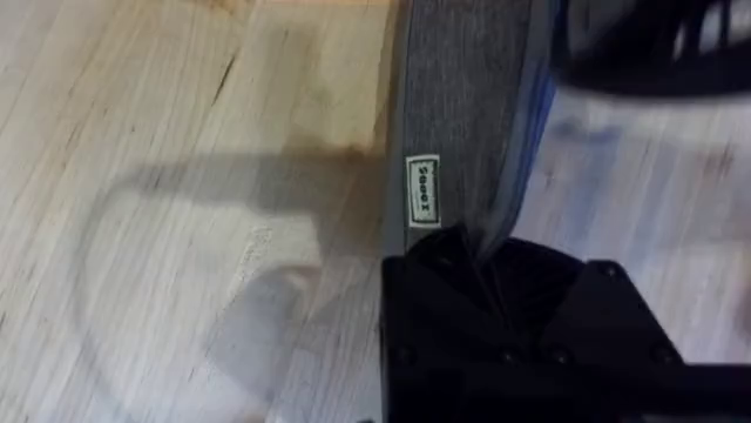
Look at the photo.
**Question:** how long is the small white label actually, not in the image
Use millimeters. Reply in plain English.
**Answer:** It's about 36 mm long.

